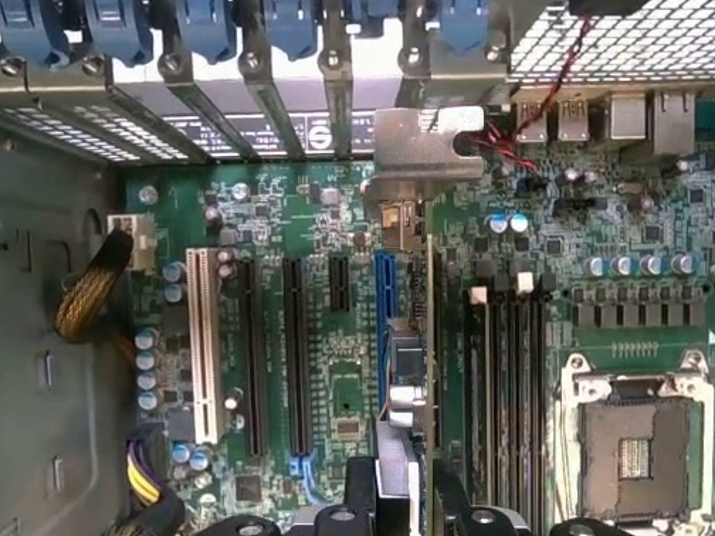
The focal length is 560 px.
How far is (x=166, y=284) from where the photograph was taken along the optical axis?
0.25m

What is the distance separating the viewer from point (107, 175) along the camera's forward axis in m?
0.25

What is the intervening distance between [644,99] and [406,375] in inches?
6.41

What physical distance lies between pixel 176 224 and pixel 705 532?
0.29m

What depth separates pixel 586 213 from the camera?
255 mm

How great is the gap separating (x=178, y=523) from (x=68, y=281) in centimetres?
9.9

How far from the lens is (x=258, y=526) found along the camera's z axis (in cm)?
9.9

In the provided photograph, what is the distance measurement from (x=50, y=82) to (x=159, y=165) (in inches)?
4.36

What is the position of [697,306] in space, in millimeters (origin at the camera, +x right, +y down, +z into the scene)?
(154, 18, 250)

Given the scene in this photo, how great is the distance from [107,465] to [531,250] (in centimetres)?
21.0

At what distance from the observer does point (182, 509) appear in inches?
7.98

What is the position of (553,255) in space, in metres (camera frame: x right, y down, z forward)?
(0.090, -0.005, 0.255)

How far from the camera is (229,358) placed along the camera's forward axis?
25.4cm

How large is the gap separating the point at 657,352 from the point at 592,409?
0.04 meters

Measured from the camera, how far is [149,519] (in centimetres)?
19.0

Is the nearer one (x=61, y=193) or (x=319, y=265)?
(x=61, y=193)

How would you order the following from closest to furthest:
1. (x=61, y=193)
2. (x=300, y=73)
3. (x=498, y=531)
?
1. (x=498, y=531)
2. (x=300, y=73)
3. (x=61, y=193)

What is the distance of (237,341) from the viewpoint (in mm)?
254

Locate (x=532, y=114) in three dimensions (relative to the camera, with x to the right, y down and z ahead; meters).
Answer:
(0.073, -0.064, 0.237)

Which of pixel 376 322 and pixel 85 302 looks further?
pixel 376 322

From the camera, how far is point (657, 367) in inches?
10.09

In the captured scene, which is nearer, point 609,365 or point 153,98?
point 153,98

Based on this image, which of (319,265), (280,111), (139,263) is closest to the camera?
(280,111)
